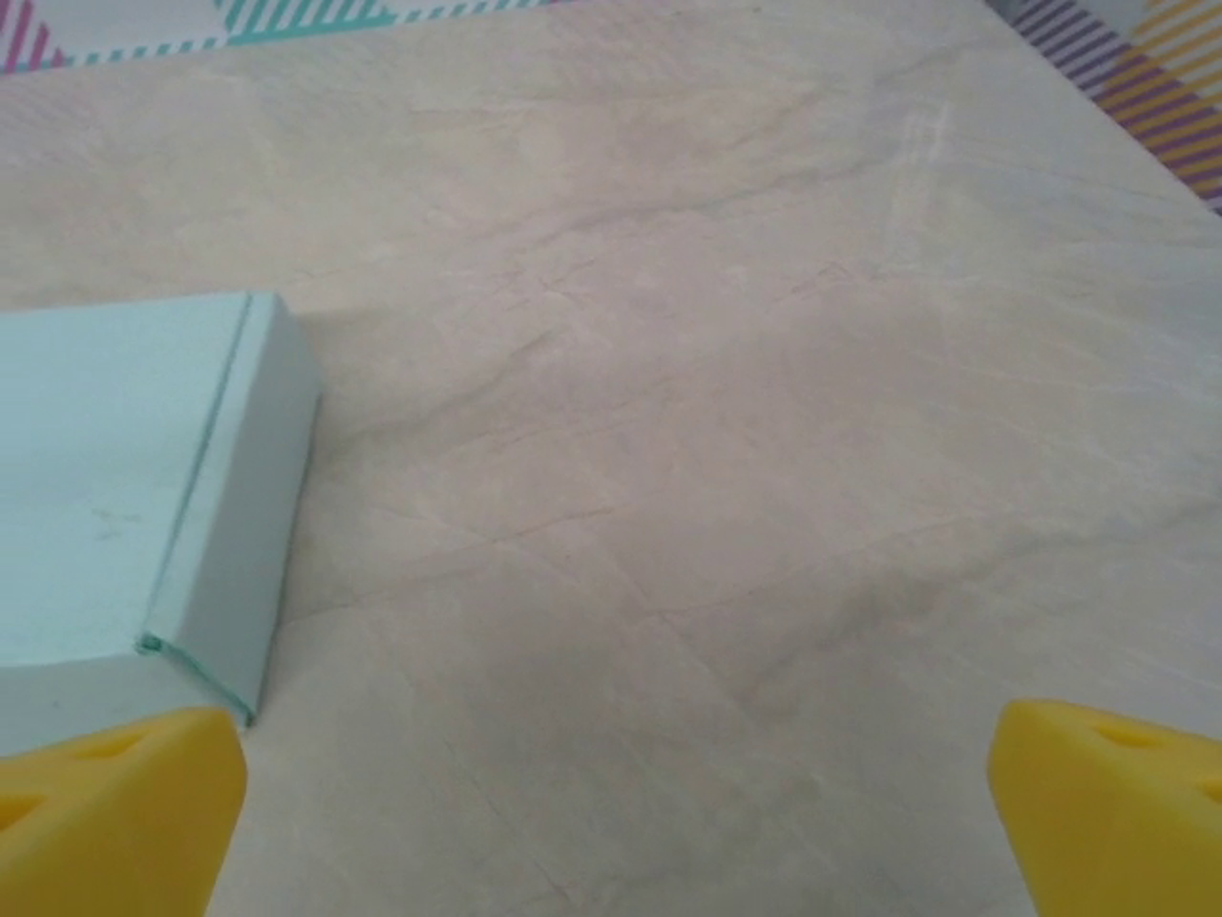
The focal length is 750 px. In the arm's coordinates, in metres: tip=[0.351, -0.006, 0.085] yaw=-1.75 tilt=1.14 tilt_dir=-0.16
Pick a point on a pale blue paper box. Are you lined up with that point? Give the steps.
Pale blue paper box: at (159, 419)
Where the gripper would land if it went straight down: (627, 864)
Offset right in the picture ≈ -0.105 m
Offset up in the picture ≈ 0.086 m
Picture right, in the arm's axes = (cos(yaw), sin(yaw)) = (cos(-1.75), sin(-1.75)) = (-0.178, -0.984)
Picture up, in the arm's axes = (-sin(yaw), cos(yaw)) = (0.984, -0.178)
Move = offset right * picture right + offset up * picture up = -0.105 * (-0.178, -0.984) + 0.086 * (0.984, -0.178) = (0.103, 0.088) m
New position = tip + move = (0.351, -0.006) + (0.103, 0.088) = (0.454, 0.082) m
Distance to move = sqrt(0.103^2 + 0.088^2) = 0.135 m
Lined up (within 0.02 m)? 0.135 >= 0.02, so no
